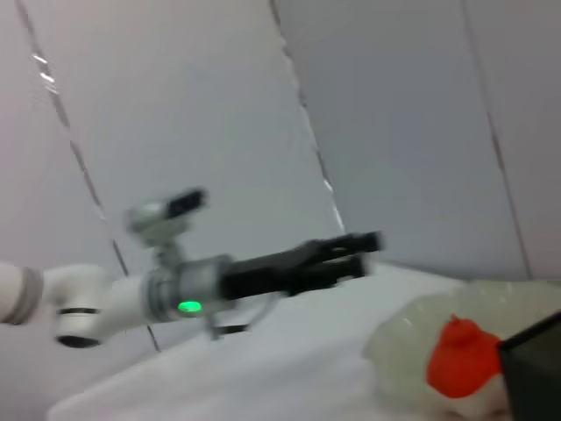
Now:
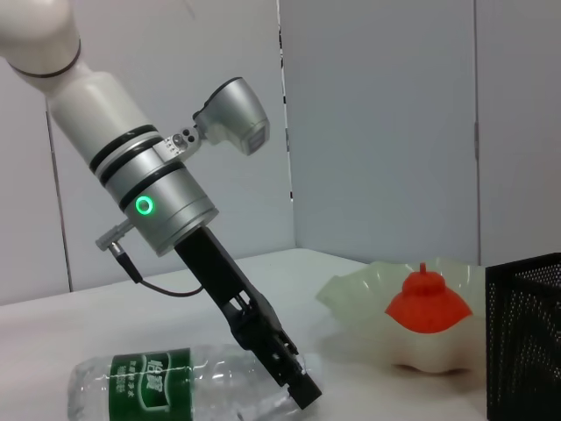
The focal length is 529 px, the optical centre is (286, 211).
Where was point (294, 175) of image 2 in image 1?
[334, 193]
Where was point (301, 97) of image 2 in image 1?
[322, 121]
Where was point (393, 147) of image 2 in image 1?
[417, 162]
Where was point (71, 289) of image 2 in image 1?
[158, 350]
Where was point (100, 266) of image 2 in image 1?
[178, 323]
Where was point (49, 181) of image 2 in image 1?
[116, 263]
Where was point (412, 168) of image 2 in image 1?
[440, 180]
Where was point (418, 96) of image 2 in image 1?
[429, 112]
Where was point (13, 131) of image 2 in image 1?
[74, 230]
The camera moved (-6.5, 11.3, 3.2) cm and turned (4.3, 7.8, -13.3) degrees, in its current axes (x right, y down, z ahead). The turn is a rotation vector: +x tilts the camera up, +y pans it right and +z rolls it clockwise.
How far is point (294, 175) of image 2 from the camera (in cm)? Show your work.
Match in image 1: (334, 193)
Lens distortion: small
Corrected for the turn = (334, 193) rotated by (-4.3, -7.8, 13.3) degrees = (261, 236)
Parallax in y = 236 - 175 = 61 px
Pixels from centre = 236 - 211 = 25 px
Depth = (focal length * move down - pixels from centre * move ahead) / parallax = (529 * 11.3 - 25 * 3.2) / 61 = (5977.7 - 80) / 61 = 5897.7 / 61 = 96.7 cm
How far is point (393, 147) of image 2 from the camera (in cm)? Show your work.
Match in image 1: (417, 162)
Lens distortion: small
Corrected for the turn = (417, 162) rotated by (-4.3, -7.8, 13.3) degrees = (346, 225)
Parallax in y = 225 - 147 = 78 px
Pixels from centre = 225 - 211 = 14 px
Depth = (focal length * move down - pixels from centre * move ahead) / parallax = (529 * 11.3 - 14 * 3.2) / 78 = (5977.7 - 44.8) / 78 = 5932.9 / 78 = 76.1 cm
